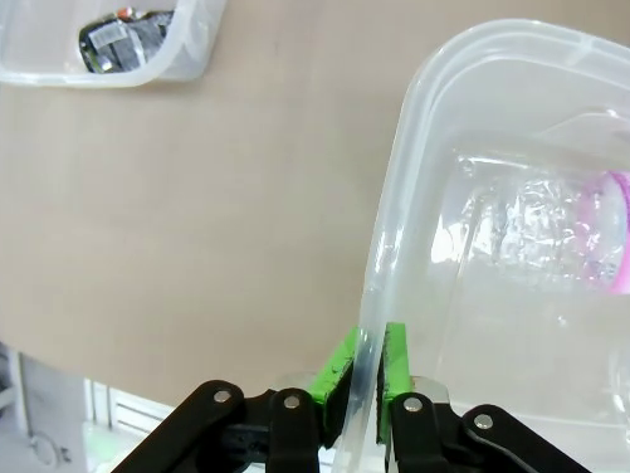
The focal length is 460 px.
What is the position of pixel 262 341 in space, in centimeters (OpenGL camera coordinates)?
(-4.6, -8.9, -38.1)

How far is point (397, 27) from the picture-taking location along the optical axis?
0.328 m

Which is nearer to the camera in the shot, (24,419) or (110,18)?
(110,18)

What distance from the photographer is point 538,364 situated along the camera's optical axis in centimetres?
32.0

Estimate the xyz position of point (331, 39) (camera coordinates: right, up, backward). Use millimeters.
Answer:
(11, 156, -339)

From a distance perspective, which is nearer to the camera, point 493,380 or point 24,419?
point 493,380

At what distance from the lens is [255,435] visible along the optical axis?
0.330ft

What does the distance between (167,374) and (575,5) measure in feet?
1.598

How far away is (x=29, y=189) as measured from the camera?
41.2 cm

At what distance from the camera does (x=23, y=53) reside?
0.397 meters

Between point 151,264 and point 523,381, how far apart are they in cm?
33.2

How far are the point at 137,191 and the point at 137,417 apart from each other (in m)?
0.377

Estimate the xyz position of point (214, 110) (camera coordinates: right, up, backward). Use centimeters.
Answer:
(-8.4, 10.5, -36.4)

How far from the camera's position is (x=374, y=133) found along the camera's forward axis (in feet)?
1.124

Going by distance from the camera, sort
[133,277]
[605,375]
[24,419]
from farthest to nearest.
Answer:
[24,419] > [133,277] > [605,375]

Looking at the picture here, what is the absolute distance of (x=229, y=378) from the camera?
39.2 centimetres

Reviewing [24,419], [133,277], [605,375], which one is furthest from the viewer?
[24,419]

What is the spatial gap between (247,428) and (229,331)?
0.294 meters

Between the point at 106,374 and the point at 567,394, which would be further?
the point at 106,374

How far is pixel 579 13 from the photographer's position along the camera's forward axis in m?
0.297

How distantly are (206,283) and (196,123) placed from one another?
13.6cm

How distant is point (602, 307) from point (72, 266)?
47.8 centimetres

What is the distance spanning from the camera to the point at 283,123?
0.355m
